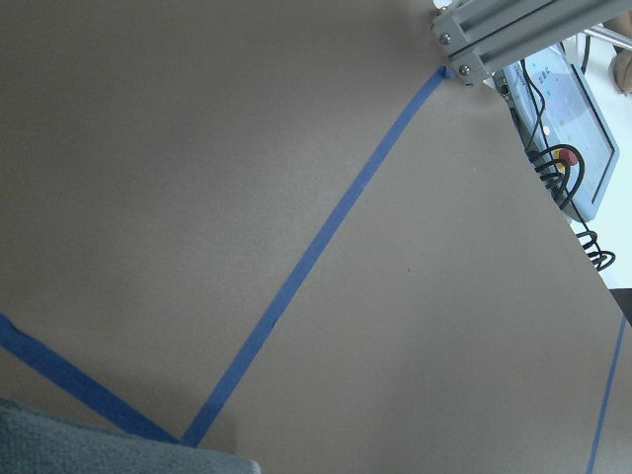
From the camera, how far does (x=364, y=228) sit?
32.2cm

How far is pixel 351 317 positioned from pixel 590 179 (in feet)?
1.965

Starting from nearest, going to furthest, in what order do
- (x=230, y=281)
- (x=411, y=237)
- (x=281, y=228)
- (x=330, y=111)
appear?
(x=230, y=281), (x=281, y=228), (x=330, y=111), (x=411, y=237)

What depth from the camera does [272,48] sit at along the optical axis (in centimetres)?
29.5

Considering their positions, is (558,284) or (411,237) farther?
(558,284)

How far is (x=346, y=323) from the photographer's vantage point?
30.1 cm

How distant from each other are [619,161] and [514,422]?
0.655 meters

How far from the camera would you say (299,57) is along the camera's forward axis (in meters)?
0.307

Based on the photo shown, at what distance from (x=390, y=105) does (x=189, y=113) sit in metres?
0.166

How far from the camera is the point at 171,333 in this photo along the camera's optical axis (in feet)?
0.765

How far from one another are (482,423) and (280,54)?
320mm

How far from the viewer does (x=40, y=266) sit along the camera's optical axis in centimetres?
20.3

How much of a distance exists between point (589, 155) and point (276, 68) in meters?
0.632

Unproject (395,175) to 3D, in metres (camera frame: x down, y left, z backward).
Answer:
(-0.048, -0.060, -0.348)

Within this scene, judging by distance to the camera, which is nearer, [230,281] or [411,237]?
[230,281]

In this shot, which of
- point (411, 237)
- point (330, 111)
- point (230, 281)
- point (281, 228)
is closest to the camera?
point (230, 281)

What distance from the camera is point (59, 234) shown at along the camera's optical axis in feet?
0.686

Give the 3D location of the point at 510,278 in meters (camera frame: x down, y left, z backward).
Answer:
(0.037, -0.178, -0.421)

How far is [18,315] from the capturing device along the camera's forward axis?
19.6 centimetres

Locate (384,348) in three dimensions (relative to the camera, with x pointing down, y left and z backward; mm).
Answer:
(76, -48, -318)

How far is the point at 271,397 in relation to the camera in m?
0.262

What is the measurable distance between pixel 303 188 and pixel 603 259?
500mm

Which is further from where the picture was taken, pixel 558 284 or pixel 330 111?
pixel 558 284
